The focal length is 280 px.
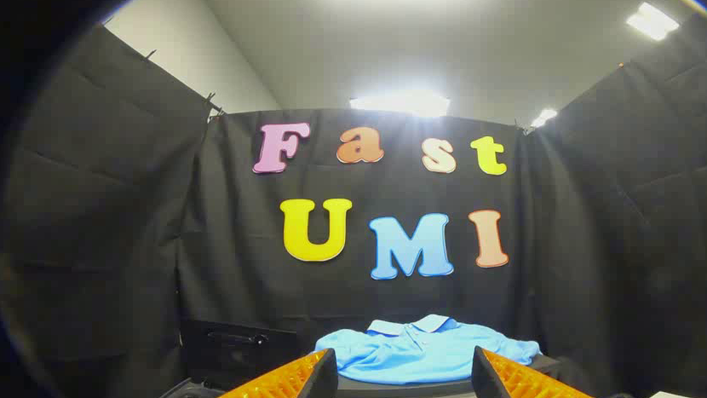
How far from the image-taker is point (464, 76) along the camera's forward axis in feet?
8.087

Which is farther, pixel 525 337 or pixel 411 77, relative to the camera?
pixel 411 77

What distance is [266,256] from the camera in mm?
1154

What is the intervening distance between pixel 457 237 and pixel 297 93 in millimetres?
2725

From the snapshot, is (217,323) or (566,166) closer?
(217,323)

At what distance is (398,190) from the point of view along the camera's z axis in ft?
4.107

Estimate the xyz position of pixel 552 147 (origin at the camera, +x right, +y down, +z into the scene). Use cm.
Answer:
(84.6, -30.9, 99.0)

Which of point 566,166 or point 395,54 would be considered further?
point 395,54

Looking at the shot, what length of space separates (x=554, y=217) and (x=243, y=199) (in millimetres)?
1356

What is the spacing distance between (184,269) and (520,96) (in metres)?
3.414

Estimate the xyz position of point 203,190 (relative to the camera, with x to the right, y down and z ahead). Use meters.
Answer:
(-0.724, -0.078, 1.199)

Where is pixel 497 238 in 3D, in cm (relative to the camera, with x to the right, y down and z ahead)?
(62.2, 18.2, 108.1)

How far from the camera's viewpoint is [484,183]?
1213mm

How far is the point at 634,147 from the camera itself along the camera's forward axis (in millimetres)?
526

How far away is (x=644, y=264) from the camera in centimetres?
43.7

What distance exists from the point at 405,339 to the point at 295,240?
853 mm

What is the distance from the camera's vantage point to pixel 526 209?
1.087 m

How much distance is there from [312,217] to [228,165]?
53.7 cm

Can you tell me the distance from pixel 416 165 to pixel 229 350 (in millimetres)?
1139

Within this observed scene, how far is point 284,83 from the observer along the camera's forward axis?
2.825 meters

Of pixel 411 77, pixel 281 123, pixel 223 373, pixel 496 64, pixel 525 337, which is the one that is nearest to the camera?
pixel 223 373

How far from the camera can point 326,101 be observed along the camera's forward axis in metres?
3.150

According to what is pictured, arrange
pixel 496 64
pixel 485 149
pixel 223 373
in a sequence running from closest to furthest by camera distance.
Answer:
pixel 223 373 → pixel 485 149 → pixel 496 64
